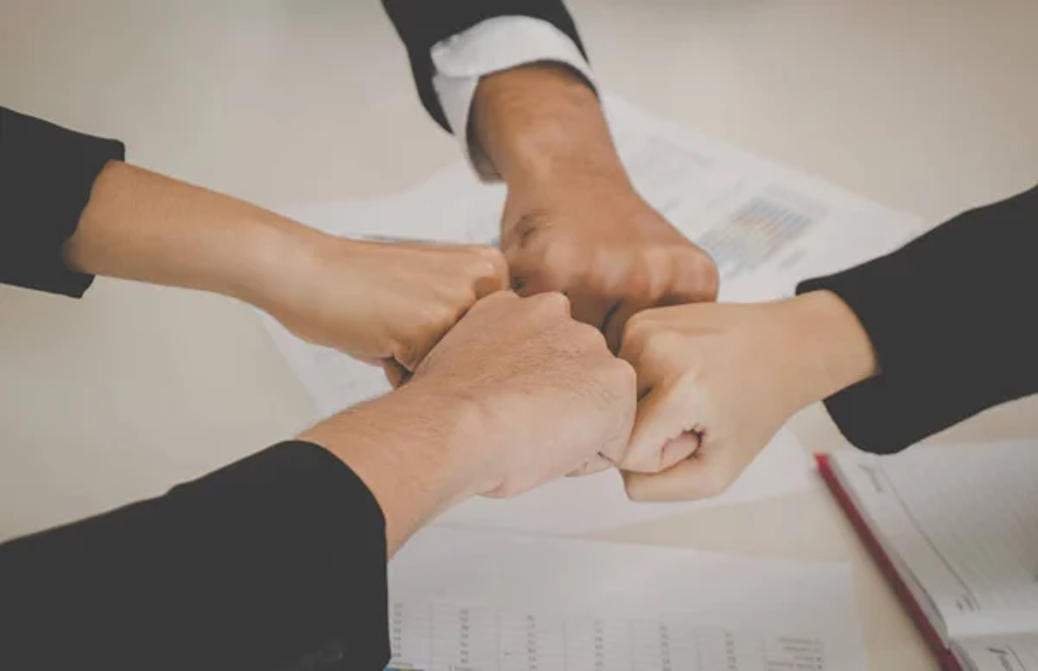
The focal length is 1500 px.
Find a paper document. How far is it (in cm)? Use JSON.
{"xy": [691, 198], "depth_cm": 76.2}
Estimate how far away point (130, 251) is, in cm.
59.3
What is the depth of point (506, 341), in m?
0.560
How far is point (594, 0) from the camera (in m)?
0.911
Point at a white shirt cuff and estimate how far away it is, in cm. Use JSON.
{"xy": [493, 59], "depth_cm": 68.1}
